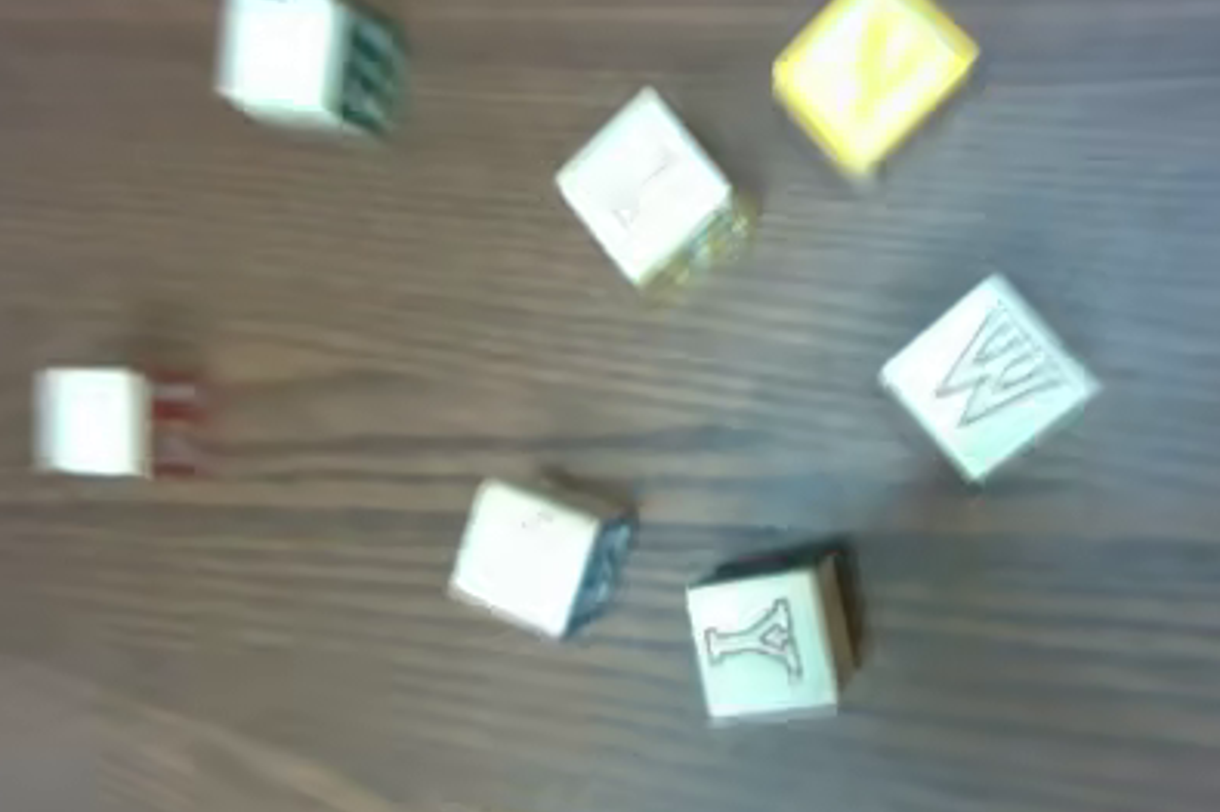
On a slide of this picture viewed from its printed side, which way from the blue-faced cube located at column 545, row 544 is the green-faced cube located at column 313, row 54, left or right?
left
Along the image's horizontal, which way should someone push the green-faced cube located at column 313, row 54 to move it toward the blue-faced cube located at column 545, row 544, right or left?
right
